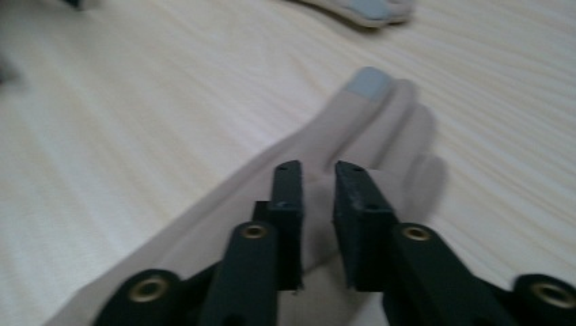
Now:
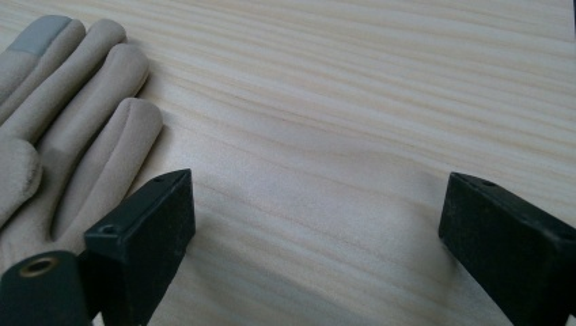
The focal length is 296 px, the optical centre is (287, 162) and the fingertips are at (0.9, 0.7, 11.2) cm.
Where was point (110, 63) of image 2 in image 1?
[418, 120]
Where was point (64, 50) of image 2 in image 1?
[385, 100]
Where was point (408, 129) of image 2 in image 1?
out of view
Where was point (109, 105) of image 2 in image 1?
[415, 154]
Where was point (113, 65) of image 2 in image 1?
[420, 123]
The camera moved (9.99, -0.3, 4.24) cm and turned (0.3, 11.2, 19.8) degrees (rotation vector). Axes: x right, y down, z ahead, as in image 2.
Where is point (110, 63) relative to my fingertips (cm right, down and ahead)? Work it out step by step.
Match in image 1: (418, 120)
Lens distortion: small
With the camera's turn undone = (418, 120) rotated by (-0.3, -11.2, -19.8) degrees = (335, 94)
Parallax in x = 335 - 110 = 225 px
Pixels from centre = 335 - 287 = 48 px
Depth = (focal length · move right - pixels from centre · move ahead) / parallax = (296 · 9.99 - 48 · 4.24) / 225 = (2957.04 - 203.52) / 225 = 2753.52 / 225 = 12.2 cm
Right of the camera = (x - centre x) · depth / focal length = (110 - 287) · 12.2 / 296 = -7.3 cm
Down from the camera = (y - centre y) · depth / focal length = (63 - 162) · 12.2 / 296 = -4.1 cm
Offset = (right, down, depth) - fingertips = (-7.3, -4.1, 12.2) - (0.9, 0.7, 11.2) = (-8.2, -4.8, 1.0) cm
If I closed now, would that point be between the fingertips? no
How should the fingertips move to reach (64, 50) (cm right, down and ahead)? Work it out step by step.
Match in image 1: (385, 100)
Lens distortion: small
With the camera's turn undone = (385, 100) rotated by (-0.3, -11.2, -19.8) degrees = (300, 85)
Parallax in x = 300 - 64 = 236 px
Pixels from centre = 300 - 287 = 13 px
Depth = (focal length · move right - pixels from centre · move ahead) / parallax = (296 · 9.99 - 13 · 4.24) / 236 = (2957.04 - 55.12) / 236 = 2901.92 / 236 = 12.3 cm
Right of the camera = (x - centre x) · depth / focal length = (64 - 287) · 12.3 / 296 = -9.3 cm
Down from the camera = (y - centre y) · depth / focal length = (50 - 162) · 12.3 / 296 = -4.7 cm
Offset = (right, down, depth) - fingertips = (-9.3, -4.7, 12.3) - (0.9, 0.7, 11.2) = (-10.2, -5.4, 1.1) cm
If I closed now, would that point be between the fingertips? no
